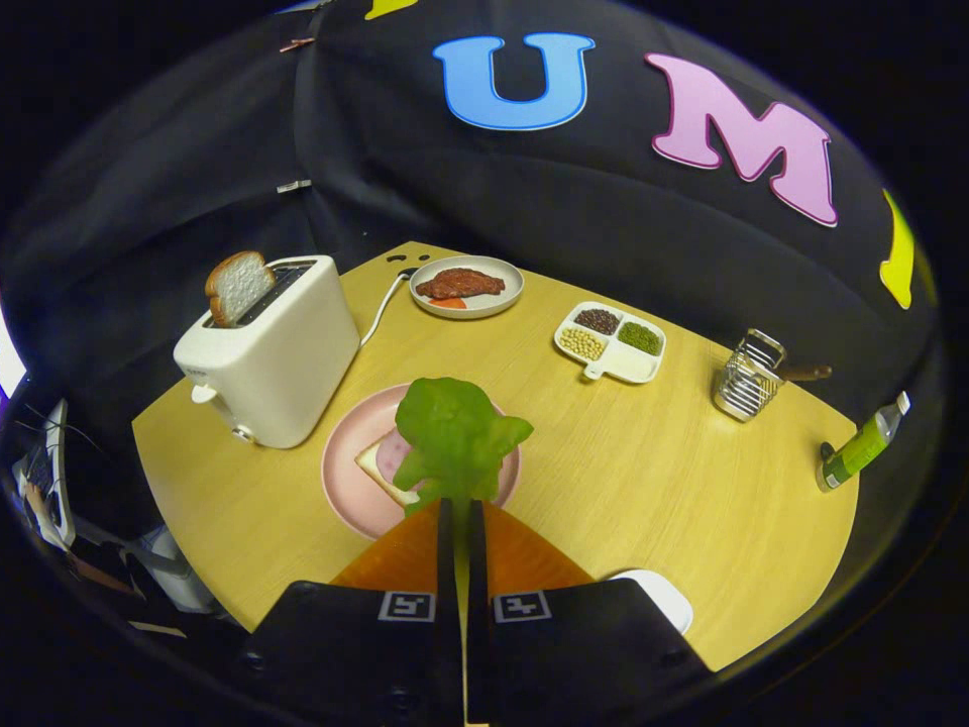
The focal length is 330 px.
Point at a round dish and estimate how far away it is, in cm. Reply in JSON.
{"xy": [507, 299], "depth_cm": 50.9}
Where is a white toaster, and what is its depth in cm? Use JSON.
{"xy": [271, 370], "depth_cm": 28.3}
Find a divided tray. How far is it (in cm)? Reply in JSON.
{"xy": [634, 366], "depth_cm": 41.3}
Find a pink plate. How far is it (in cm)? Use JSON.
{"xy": [345, 486], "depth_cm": 29.7}
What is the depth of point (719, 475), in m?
0.291
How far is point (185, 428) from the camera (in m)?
0.371
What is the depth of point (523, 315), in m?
0.524
